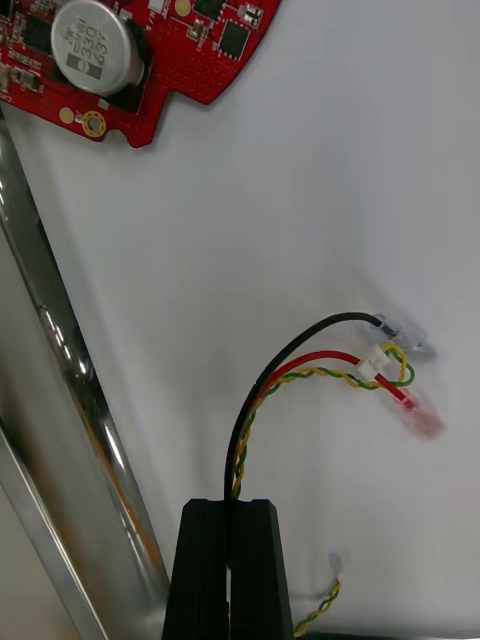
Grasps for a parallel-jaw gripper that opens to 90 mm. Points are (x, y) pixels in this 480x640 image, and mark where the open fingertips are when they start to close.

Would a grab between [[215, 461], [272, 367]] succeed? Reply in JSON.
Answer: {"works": true}

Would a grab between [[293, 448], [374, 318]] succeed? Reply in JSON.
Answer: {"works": false, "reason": "misses"}

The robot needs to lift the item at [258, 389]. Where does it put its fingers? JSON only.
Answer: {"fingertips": [[213, 487], [283, 335]]}

